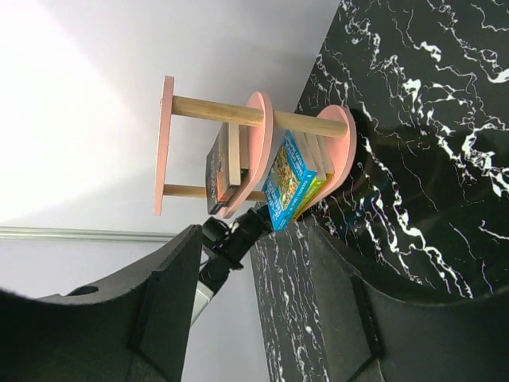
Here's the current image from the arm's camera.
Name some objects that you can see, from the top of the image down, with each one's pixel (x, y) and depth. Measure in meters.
pink wooden book rack: [336, 122], 0.575 m
yellow book: [324, 157], 0.625 m
yellow book: [320, 177], 0.596 m
dark brown book: [213, 205], 0.680 m

